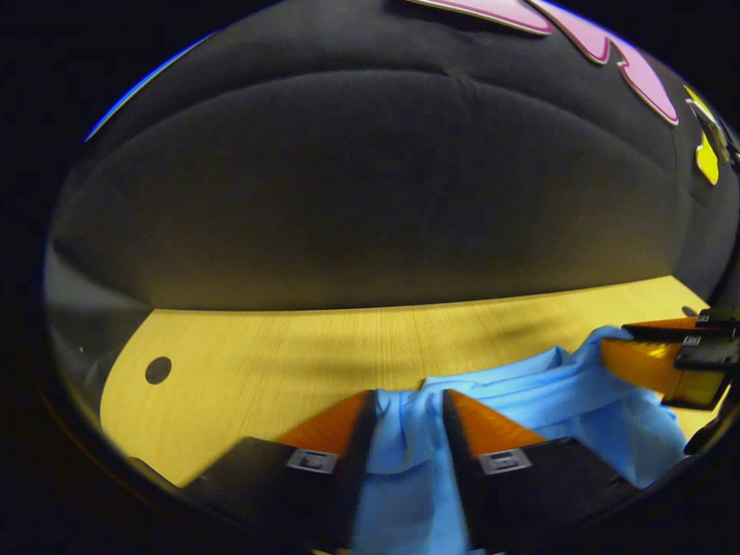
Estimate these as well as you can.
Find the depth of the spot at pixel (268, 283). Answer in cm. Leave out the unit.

23.1

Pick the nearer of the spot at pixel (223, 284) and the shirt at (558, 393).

shirt at (558, 393)

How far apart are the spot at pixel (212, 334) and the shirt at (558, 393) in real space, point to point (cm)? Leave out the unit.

36.7

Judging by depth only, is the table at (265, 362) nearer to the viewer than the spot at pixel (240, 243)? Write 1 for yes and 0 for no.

0

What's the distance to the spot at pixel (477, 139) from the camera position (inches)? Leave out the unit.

4.7

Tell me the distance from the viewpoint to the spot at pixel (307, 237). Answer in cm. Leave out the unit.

18.6

